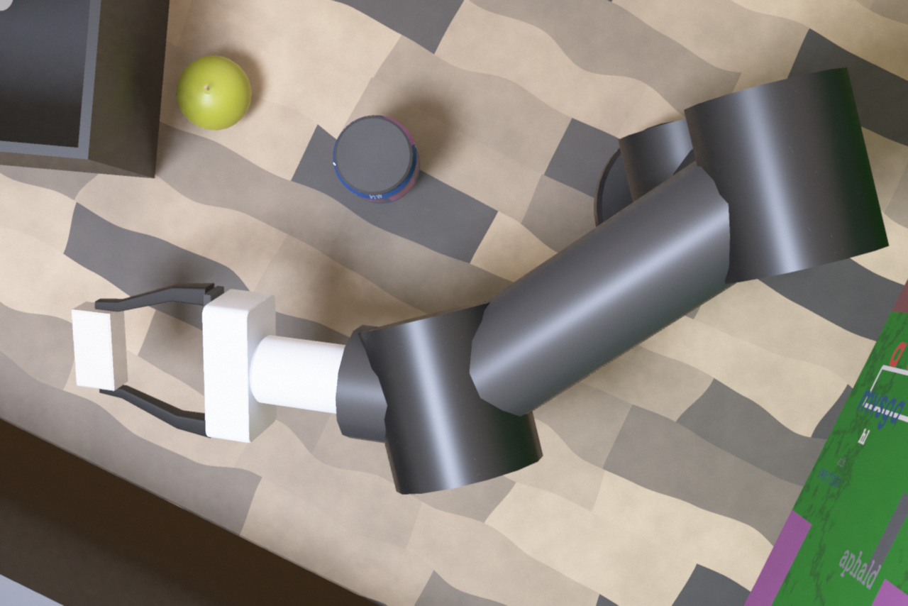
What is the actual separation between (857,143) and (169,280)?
1.958 ft

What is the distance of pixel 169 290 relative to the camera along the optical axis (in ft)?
3.50

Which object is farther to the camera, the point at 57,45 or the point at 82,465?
the point at 82,465

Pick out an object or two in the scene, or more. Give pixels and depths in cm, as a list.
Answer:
- block [99, 347]: 109.3 cm

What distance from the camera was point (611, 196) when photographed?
120.6cm

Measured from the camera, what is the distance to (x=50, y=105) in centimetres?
124.0

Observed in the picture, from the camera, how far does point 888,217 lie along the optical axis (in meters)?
1.24

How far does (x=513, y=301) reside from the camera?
0.98 metres

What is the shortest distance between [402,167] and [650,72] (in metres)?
0.25

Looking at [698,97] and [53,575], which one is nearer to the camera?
[53,575]

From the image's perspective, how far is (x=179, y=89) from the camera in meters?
1.20

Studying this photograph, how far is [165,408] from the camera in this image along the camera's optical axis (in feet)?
3.61

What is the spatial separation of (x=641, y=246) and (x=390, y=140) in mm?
271

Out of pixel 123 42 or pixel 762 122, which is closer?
pixel 762 122

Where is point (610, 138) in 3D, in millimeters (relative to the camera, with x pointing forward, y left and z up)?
(1240, -131, 137)

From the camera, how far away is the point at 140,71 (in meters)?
1.16

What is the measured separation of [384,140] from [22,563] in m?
0.41

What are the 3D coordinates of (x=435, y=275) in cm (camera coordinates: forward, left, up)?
(124.3, 1.5, 2.3)
